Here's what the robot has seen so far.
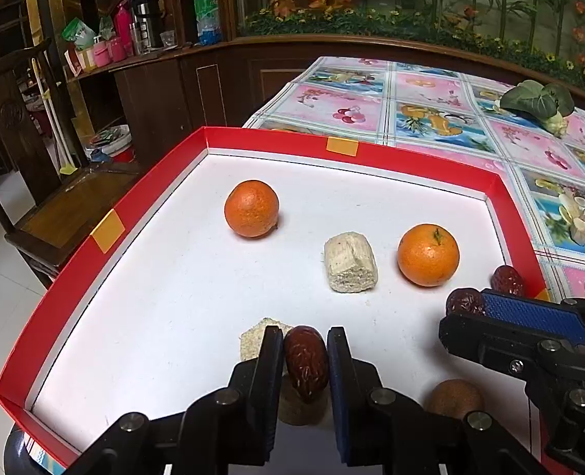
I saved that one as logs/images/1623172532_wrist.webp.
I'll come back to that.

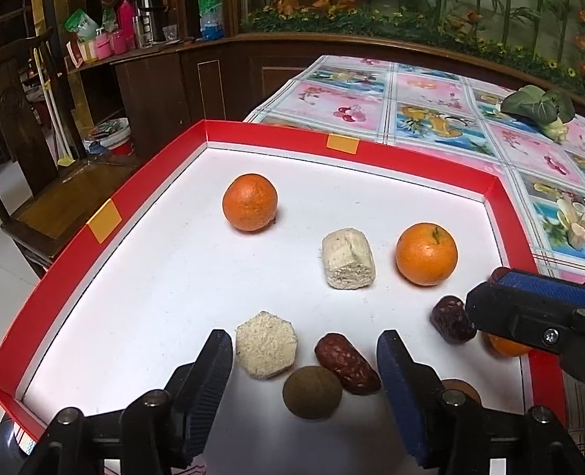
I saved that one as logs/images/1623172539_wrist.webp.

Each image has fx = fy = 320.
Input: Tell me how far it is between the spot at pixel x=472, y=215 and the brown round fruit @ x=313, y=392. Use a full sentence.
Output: Measured in 3D, the distance from the spot at pixel x=472, y=215 to the brown round fruit @ x=313, y=392 is 18.2 centimeters.
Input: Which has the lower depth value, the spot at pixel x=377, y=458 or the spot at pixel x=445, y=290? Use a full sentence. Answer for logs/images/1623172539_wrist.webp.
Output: Of the spot at pixel x=377, y=458 and the spot at pixel x=445, y=290, nearest the camera position is the spot at pixel x=377, y=458.
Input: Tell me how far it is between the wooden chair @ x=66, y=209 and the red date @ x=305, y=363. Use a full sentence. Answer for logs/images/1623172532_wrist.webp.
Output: distance from the wooden chair @ x=66, y=209 to the red date @ x=305, y=363 is roughly 89.2 centimeters
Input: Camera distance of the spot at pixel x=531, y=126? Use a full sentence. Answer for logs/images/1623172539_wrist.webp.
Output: The z-distance from the camera to the spot at pixel x=531, y=126 is 39.3 centimeters.
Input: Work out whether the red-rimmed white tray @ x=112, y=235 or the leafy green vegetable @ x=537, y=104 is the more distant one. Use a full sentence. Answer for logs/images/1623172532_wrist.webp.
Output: Of the red-rimmed white tray @ x=112, y=235 and the leafy green vegetable @ x=537, y=104, the one sitting further away is the leafy green vegetable.
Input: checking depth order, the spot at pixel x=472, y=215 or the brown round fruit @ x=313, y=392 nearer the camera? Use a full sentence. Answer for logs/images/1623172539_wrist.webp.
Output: Of the spot at pixel x=472, y=215 and the brown round fruit @ x=313, y=392, the one in front from the camera's view is the brown round fruit @ x=313, y=392.
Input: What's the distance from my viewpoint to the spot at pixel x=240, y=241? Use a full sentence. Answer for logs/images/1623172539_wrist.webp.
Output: The spot at pixel x=240, y=241 is at a depth of 18.4 centimeters.
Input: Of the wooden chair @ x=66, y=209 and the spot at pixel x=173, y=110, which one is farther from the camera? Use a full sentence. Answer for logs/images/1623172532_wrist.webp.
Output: Between the spot at pixel x=173, y=110 and the wooden chair @ x=66, y=209, the greater distance from the camera belongs to the spot at pixel x=173, y=110.
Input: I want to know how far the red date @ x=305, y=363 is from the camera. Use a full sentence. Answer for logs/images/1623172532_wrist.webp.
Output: Along the camera's viewing axis, the red date @ x=305, y=363 is 10.6 centimeters out.
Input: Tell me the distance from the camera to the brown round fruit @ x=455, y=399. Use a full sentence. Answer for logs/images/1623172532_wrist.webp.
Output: The depth of the brown round fruit @ x=455, y=399 is 9.9 centimeters.
